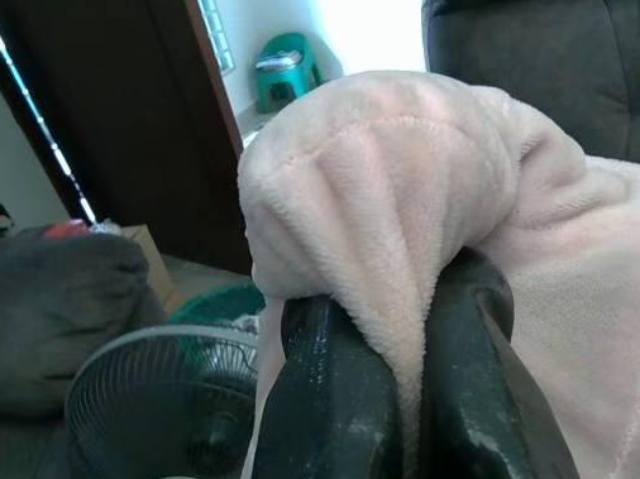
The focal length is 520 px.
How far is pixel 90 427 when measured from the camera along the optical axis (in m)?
0.549

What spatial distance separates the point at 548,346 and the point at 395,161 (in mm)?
57

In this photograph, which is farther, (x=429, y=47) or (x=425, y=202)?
(x=429, y=47)

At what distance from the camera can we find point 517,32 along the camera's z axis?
2.658 feet

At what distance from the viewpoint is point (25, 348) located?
25.13 inches

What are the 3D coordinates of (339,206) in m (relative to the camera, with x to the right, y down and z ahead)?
(0.003, -0.004, 0.069)

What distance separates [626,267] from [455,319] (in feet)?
0.194

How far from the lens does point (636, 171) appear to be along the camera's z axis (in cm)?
11.8

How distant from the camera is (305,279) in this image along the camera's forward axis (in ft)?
0.244

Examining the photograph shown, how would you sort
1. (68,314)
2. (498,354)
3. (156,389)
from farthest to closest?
(68,314)
(156,389)
(498,354)

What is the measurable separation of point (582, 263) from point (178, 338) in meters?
0.463

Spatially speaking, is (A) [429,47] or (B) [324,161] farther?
(A) [429,47]

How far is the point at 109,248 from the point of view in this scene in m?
0.759

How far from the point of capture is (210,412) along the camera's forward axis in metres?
0.587

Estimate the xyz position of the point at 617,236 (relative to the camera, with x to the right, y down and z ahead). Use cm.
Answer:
(6.2, -0.1, 10.2)

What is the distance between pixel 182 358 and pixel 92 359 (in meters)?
0.099

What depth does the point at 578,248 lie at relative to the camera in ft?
0.341

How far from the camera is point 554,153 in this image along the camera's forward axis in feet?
0.350

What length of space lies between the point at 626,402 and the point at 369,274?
6.4 cm

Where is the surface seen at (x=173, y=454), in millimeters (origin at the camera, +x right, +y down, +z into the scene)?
(-149, 220, 533)

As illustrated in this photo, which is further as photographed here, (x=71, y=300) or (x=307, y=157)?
(x=71, y=300)

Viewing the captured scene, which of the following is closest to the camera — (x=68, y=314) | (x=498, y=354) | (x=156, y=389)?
(x=498, y=354)

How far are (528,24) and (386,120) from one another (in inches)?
34.16
